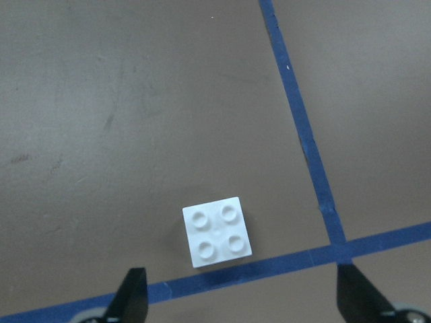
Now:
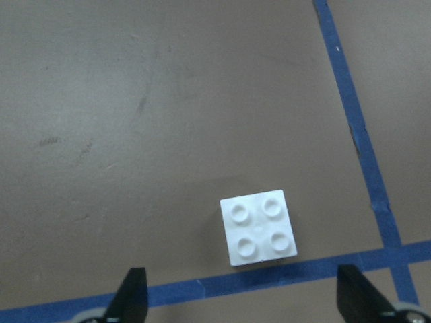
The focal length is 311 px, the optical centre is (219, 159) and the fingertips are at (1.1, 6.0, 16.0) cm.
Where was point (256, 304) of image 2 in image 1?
[218, 301]
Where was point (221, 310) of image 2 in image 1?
[187, 309]
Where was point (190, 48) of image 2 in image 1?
[153, 68]
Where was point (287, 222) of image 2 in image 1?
[243, 225]
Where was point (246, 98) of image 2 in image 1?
[206, 114]
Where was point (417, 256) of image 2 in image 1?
[360, 250]
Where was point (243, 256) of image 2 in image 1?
[204, 258]
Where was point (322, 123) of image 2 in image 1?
[274, 135]
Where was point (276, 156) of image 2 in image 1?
[233, 166]
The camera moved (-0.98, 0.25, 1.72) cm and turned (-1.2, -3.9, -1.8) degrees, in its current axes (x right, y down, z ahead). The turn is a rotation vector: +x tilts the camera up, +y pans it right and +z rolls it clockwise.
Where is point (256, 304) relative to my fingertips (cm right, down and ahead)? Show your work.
In image 1: (218, 301)
Lens distortion: small
Corrected for the turn = (218, 301) rotated by (1.2, 3.9, 1.8) degrees = (235, 294)
Parallax in x = 235 - 256 = -21 px
Pixels from centre = 235 - 219 = 16 px
Depth = (focal length · move right - pixels from centre · move ahead) / parallax = (311 · (-0.98) - 16 · 1.72) / (-21) = (-304.78 - 27.52) / (-21) = -332.3 / (-21) = 15.8 cm
Right of the camera = (x - centre x) · depth / focal length = (256 - 219) · 15.8 / 311 = 1.9 cm
Down from the camera = (y - centre y) · depth / focal length = (304 - 159) · 15.8 / 311 = 7.4 cm
Offset = (right, down, depth) - fingertips = (1.9, 7.4, 15.8) - (1.1, 6.0, 16.0) = (0.8, 1.4, -0.2) cm
Between the fingers? maybe
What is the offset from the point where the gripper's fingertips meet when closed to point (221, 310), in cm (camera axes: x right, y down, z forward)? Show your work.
In image 1: (187, 309)
Lens distortion: small
Corrected for the turn = (187, 309) rotated by (1.2, 3.9, 1.8) degrees = (204, 300)
Parallax in x = 204 - 221 = -17 px
Pixels from centre = 204 - 219 = -15 px
Depth = (focal length · move right - pixels from centre · move ahead) / parallax = (311 · (-0.98) - (-15) · 1.72) / (-17) = (-304.78 - (-25.8)) / (-17) = -278.98 / (-17) = 16.4 cm
Right of the camera = (x - centre x) · depth / focal length = (221 - 219) · 16.4 / 311 = 0.1 cm
Down from the camera = (y - centre y) · depth / focal length = (310 - 159) · 16.4 / 311 = 8.0 cm
Offset = (right, down, depth) - fingertips = (0.1, 8.0, 16.4) - (1.1, 6.0, 16.0) = (-1.0, 2.0, 0.4) cm
Between the fingers? no
